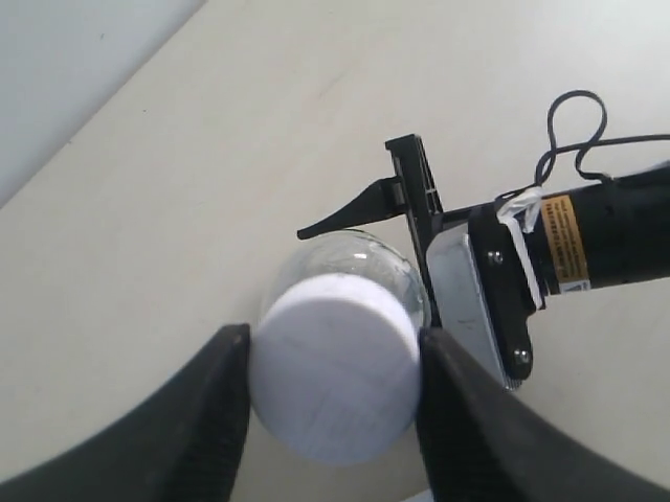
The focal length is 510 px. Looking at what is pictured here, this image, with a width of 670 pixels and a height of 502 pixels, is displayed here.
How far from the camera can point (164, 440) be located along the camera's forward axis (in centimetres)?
7.3

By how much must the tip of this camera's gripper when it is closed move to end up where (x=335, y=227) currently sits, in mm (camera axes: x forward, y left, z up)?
(188, 0, 32)

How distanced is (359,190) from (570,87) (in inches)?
7.25

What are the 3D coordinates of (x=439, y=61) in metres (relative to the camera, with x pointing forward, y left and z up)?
(0.422, -0.087, 0.136)

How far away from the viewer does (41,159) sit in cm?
41.0

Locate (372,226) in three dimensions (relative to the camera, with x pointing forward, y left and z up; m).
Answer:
(0.385, -0.029, 0.001)

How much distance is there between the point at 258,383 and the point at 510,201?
191 millimetres

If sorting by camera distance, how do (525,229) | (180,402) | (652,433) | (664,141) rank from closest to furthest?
(180,402) → (525,229) → (652,433) → (664,141)

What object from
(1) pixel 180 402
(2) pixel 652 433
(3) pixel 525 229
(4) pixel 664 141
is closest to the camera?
(1) pixel 180 402

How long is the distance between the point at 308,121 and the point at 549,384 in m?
0.257

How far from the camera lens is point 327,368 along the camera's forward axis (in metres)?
0.094

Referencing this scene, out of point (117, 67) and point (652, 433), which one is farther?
point (117, 67)

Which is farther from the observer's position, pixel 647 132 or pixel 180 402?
pixel 647 132

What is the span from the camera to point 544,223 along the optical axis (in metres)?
0.261

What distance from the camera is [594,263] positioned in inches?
10.04

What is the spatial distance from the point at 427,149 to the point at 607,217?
0.169 meters

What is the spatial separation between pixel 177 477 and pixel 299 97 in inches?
14.87

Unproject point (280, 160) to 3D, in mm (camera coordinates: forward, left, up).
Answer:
(403, 41, 53)

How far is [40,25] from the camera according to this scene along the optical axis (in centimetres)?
33.2

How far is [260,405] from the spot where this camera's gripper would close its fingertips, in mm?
22

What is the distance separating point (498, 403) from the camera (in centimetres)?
8.5

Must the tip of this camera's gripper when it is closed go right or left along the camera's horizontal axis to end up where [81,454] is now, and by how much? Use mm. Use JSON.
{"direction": "left", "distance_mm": 35}

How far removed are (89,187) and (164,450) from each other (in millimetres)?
373

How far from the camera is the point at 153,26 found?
0.427 m

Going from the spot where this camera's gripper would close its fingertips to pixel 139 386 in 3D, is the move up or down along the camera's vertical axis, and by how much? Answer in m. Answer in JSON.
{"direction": "down", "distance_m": 0.076}

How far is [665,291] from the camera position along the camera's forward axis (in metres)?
0.348

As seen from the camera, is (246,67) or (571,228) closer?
(571,228)
